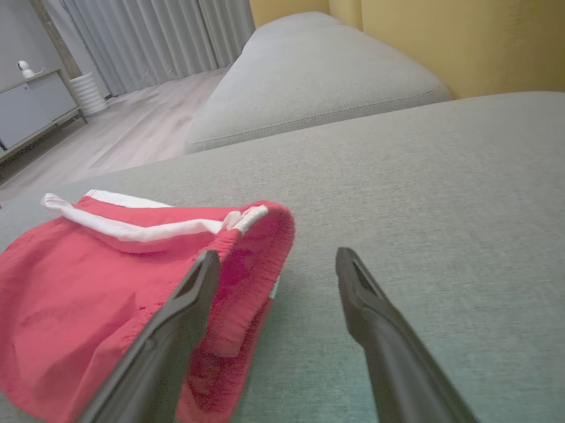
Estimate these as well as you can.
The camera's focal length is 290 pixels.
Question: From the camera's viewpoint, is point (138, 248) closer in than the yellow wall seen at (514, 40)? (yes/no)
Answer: yes

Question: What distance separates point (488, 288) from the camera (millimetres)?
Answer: 160 mm

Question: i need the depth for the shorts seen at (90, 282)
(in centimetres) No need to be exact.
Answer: 20 cm

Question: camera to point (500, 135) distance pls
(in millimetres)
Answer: 283 mm

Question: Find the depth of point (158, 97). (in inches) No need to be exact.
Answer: 116 in

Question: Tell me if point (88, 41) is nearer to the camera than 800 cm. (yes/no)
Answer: yes

